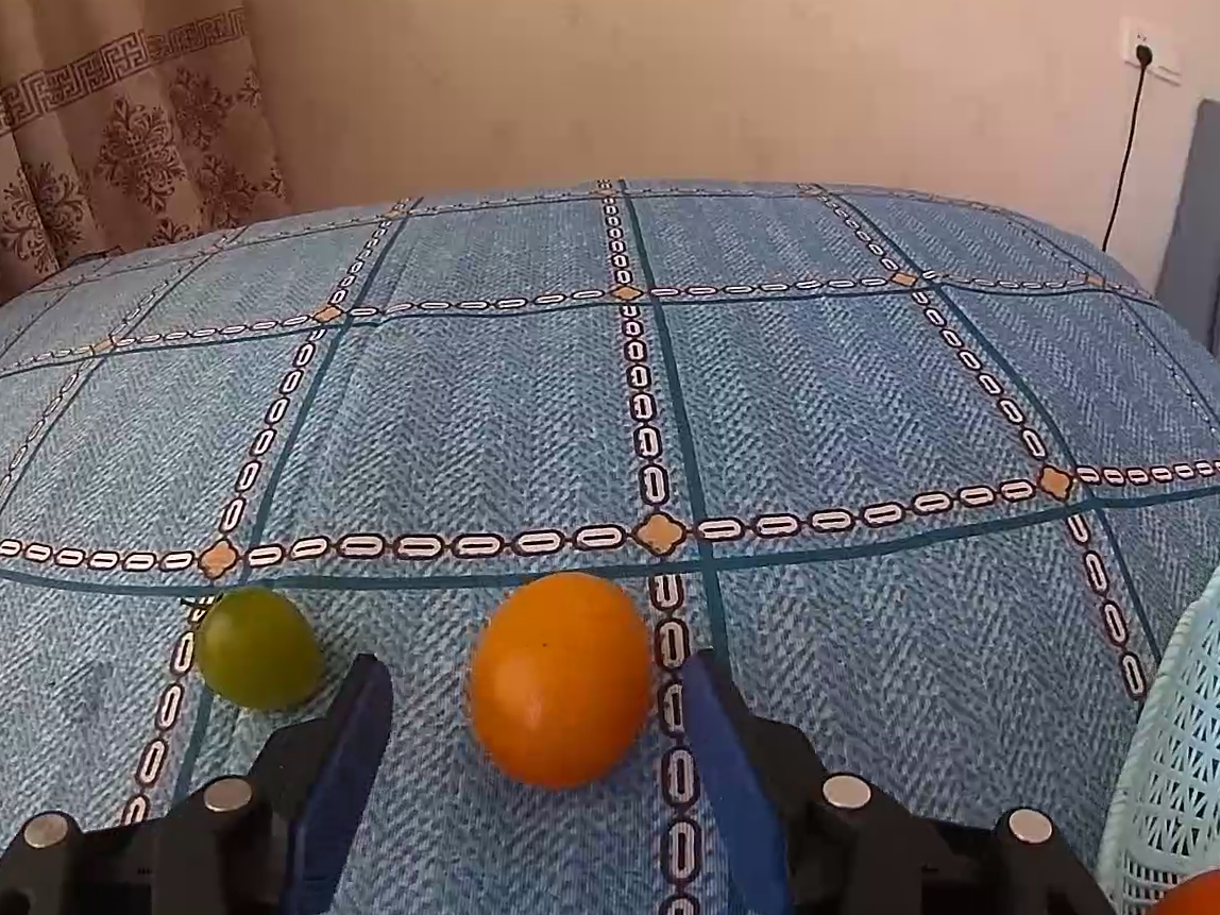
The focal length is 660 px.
The orange at pixel (557, 687) has a width of 0.03m.
